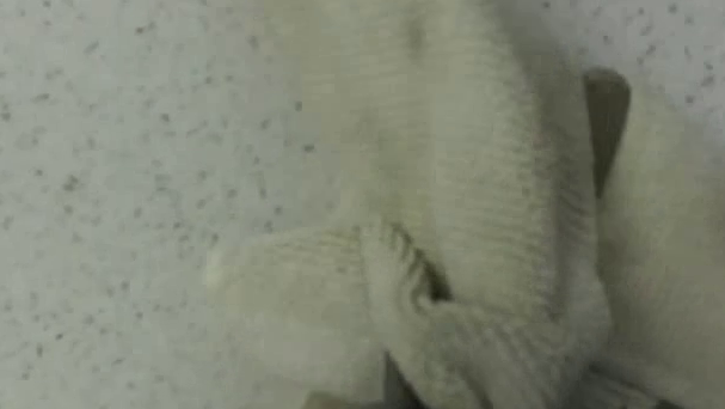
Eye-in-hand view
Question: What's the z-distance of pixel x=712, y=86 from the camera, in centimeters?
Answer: 20.3 centimeters

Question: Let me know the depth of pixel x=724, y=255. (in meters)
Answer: 0.182 meters

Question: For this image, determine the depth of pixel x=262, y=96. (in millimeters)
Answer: 193 millimeters

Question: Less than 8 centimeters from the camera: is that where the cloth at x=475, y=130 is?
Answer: No

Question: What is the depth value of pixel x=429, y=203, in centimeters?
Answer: 16.5 centimeters

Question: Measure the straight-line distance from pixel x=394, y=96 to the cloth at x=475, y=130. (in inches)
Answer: 0.8 inches

